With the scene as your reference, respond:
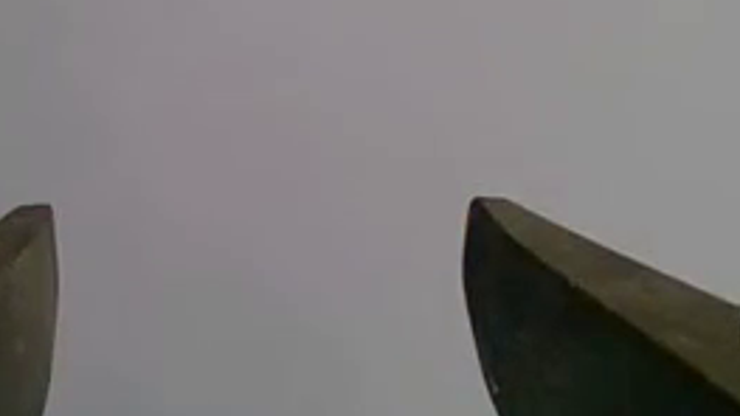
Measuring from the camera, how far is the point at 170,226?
0.694ft

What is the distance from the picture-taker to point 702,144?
0.821 ft

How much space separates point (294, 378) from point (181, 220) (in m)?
0.04

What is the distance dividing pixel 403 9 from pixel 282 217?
2.65 inches

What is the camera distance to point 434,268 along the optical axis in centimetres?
22.3

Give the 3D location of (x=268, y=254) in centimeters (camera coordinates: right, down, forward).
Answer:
(-2.4, 1.1, 21.5)

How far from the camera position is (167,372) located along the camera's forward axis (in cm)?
20.1

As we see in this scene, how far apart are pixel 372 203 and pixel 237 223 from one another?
0.03 meters

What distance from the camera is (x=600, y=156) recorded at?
0.797ft

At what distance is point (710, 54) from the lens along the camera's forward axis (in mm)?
260

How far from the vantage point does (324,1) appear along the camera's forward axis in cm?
24.0

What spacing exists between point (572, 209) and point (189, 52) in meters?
0.10

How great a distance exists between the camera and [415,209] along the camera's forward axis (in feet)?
0.74

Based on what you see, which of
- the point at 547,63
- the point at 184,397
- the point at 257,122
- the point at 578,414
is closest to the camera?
the point at 578,414

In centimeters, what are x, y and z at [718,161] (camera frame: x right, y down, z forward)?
(8.4, -1.3, 25.0)

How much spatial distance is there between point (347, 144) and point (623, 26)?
84mm

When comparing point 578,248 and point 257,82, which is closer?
point 578,248

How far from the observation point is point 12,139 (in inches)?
8.22

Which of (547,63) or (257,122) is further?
(547,63)

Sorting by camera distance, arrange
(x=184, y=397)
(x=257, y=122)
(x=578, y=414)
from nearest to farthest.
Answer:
(x=578, y=414) < (x=184, y=397) < (x=257, y=122)

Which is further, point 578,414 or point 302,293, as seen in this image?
point 302,293

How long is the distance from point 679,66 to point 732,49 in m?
0.02

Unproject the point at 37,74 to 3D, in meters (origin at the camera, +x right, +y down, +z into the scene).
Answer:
(-0.082, -0.033, 0.216)
